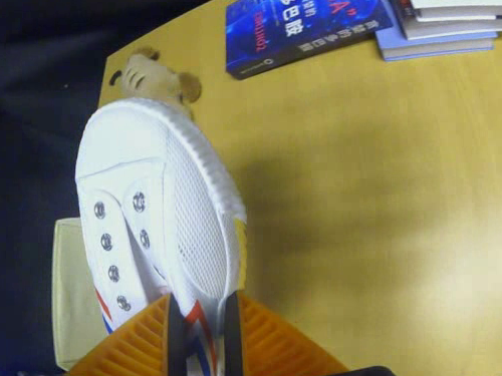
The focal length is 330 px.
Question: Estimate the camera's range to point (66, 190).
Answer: about 40.3 in

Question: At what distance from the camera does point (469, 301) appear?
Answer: about 11.6 in

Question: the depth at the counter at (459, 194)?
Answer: about 12.9 in

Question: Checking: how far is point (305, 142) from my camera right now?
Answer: about 17.6 in

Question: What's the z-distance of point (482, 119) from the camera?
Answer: about 12.7 in

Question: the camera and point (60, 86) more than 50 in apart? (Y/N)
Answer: N

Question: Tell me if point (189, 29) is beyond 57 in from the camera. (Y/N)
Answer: N

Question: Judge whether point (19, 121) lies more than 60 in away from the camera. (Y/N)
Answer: N

